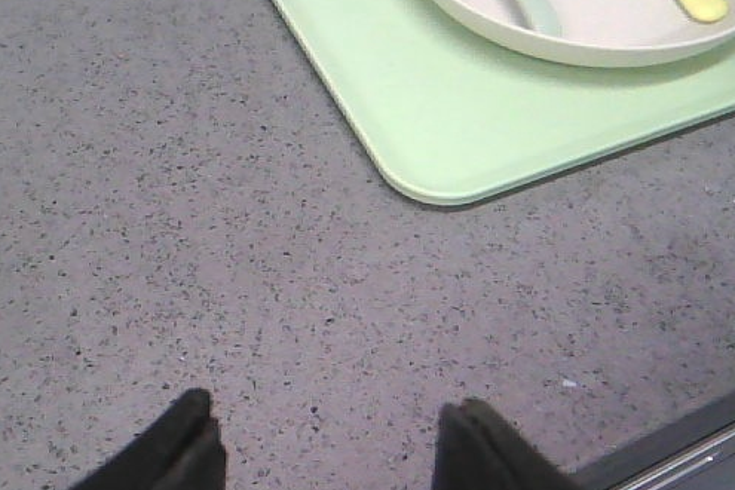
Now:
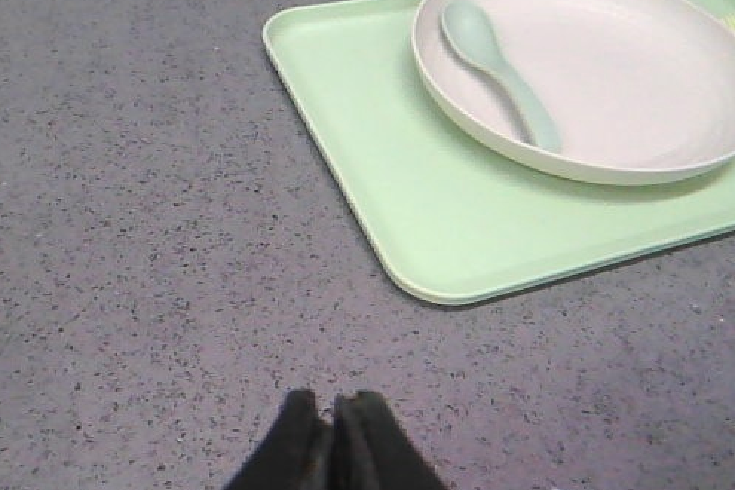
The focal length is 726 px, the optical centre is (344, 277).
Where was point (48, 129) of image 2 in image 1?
[20, 53]
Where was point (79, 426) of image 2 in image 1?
[78, 352]
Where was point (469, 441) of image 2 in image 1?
[477, 341]
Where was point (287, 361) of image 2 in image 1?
[285, 274]
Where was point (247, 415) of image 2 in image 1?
[248, 330]
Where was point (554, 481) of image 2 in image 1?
[566, 374]
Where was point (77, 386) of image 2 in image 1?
[74, 313]
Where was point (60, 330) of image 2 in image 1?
[50, 258]
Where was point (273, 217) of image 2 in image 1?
[262, 128]
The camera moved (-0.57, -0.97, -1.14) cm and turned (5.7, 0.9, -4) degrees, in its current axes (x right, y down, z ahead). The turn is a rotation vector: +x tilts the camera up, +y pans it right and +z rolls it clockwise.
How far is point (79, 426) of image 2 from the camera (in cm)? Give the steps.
Same point in image 1: (78, 352)
Lens distortion: small
Corrected for the turn = (78, 352) rotated by (-5.7, -0.9, 4) degrees = (54, 407)
Parallax in x = 54 - 79 = -25 px
Pixels from centre = 54 - 344 = -290 px
Depth = (focal length * move right - pixels from centre * move ahead) / parallax = (726 * (-0.57) - (-290) * (-1.14)) / (-25) = (-413.82 - 330.6) / (-25) = -744.42 / (-25) = 29.8 cm
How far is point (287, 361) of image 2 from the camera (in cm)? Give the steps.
Same point in image 1: (285, 274)
Lens distortion: small
Corrected for the turn = (285, 274) rotated by (-5.7, -0.9, 4) degrees = (271, 342)
Parallax in y = 342 - 361 = -19 px
Pixels from centre = 342 - 277 = 65 px
Depth = (focal length * move down - pixels from centre * move ahead) / parallax = (726 * (-0.97) - 65 * (-1.14)) / (-19) = (-704.22 - (-74.1)) / (-19) = -630.12 / (-19) = 33.2 cm
